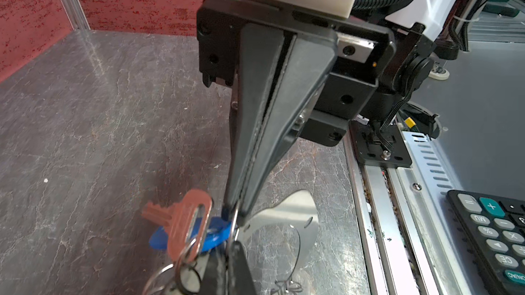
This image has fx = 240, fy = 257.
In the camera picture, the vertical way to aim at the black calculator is down.
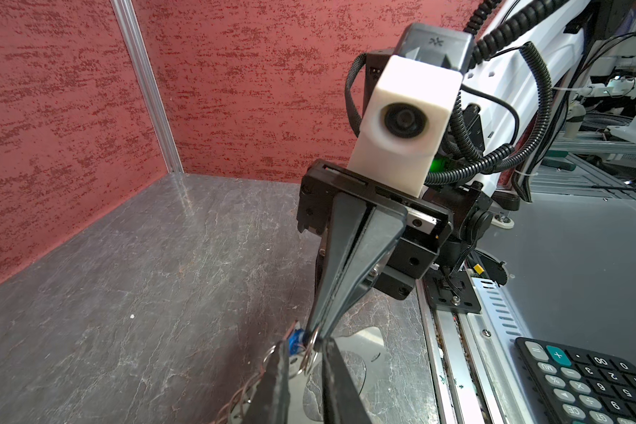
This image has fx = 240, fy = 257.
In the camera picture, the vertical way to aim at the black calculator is down.
